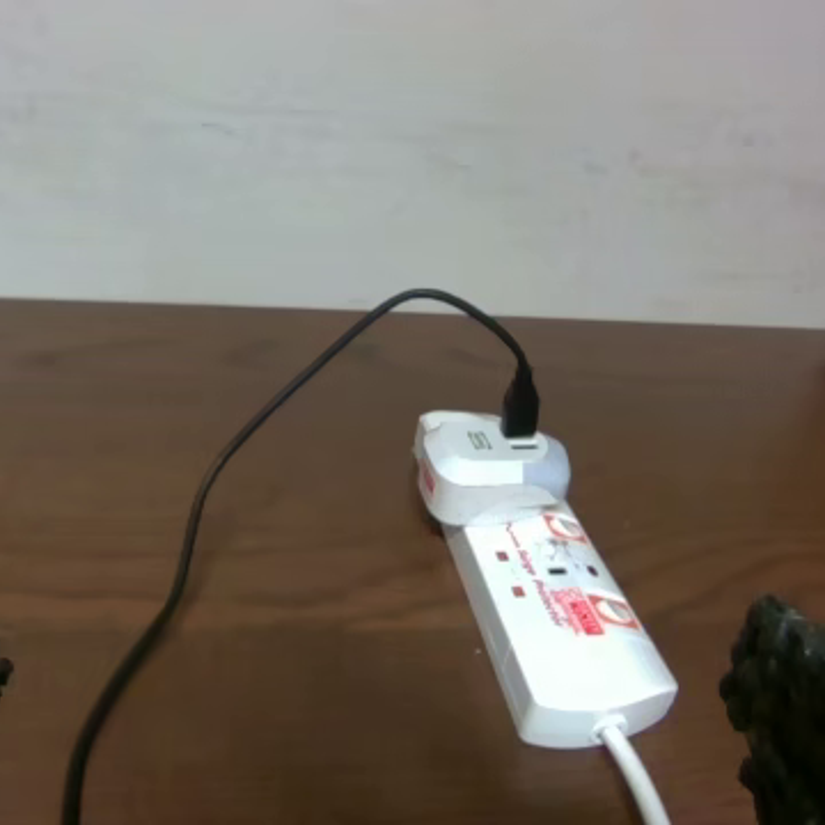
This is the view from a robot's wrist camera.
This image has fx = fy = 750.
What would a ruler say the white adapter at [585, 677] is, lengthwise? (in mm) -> around 158 mm
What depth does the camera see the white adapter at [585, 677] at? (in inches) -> About 11.1 in.
